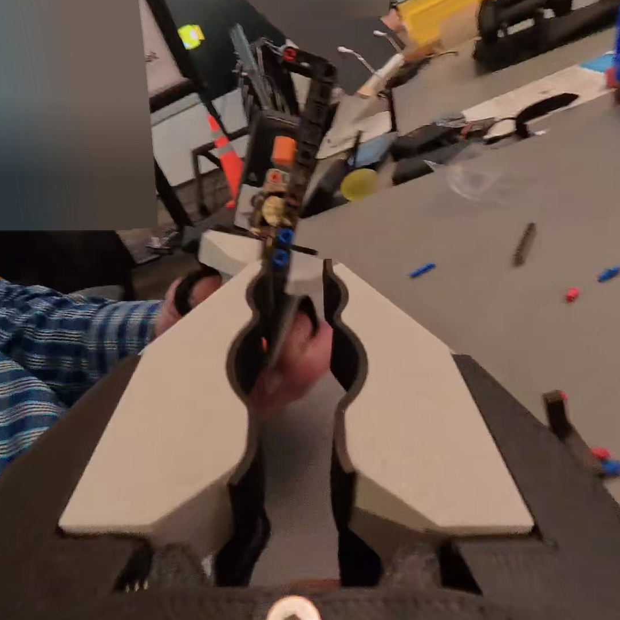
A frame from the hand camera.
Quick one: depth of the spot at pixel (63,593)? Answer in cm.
5 cm
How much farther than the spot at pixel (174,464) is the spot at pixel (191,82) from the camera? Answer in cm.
59 cm
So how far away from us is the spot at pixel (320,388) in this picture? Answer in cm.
35 cm
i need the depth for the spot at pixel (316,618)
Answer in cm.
5 cm
